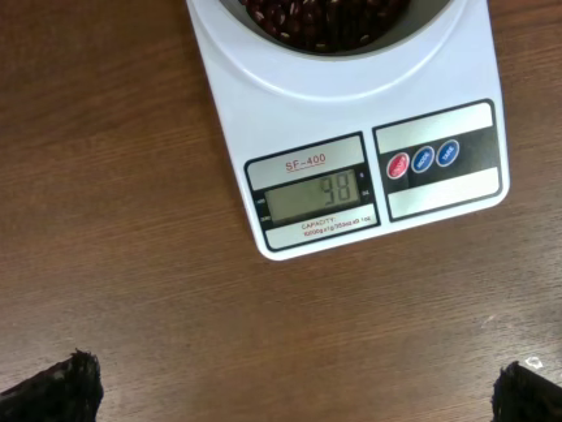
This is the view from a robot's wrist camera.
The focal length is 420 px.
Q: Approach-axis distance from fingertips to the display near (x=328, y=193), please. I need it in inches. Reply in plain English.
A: Counting only the direction the gripper points, the display near (x=328, y=193) is ahead of the jaw tips by 6.2 inches.
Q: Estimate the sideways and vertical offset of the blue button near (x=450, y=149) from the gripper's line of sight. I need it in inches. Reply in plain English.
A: To aim the arm at the blue button near (x=450, y=149), jog it 3.2 inches to the right and 0.4 inches up.
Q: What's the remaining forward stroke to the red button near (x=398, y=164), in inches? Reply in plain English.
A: Depth-wise, along the approach, the red button near (x=398, y=164) lies in front of the fingers by 6.4 inches.
